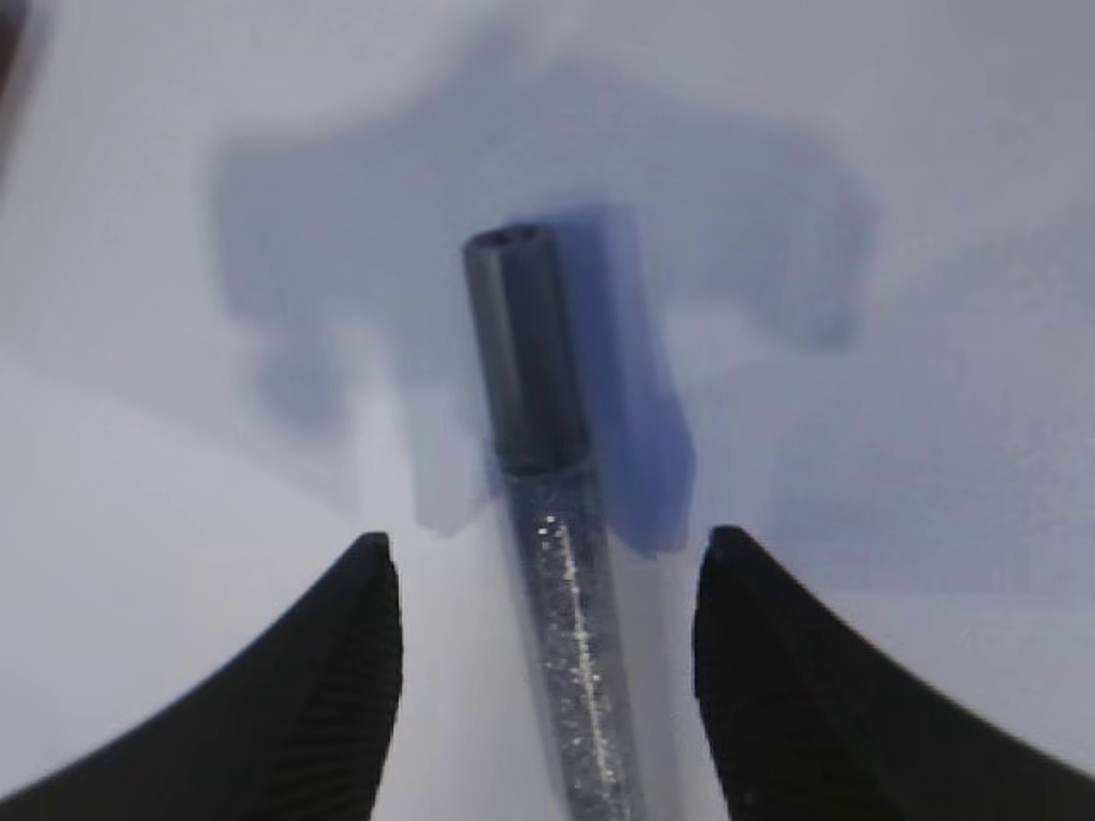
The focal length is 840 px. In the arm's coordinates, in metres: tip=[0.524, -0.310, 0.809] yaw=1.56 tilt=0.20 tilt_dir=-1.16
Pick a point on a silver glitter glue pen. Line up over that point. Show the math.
Silver glitter glue pen: at (510, 264)
Where the gripper would land: (545, 545)
Error right in the image ≈ -0.005 m
Error up in the image ≈ 0.042 m
Image right, in the arm's axes = (cos(yaw), sin(yaw)) = (cos(1.56), sin(1.56)) = (0.011, 1.000)
Image up, in the arm's axes = (-sin(yaw), cos(yaw)) = (-1.000, 0.011)
Move = error right * image right + error up * image up = -0.005 * (0.011, 1.000) + 0.042 * (-1.000, 0.011) = (-0.042, -0.005) m
New position = tip + move = (0.524, -0.310) + (-0.042, -0.005) = (0.482, -0.315) m
Length of the move = sqrt((-0.042)^2 + (-0.005)^2) = 0.042 m
Already lined up (within 0.02 m)? 0.042 >= 0.02, so no
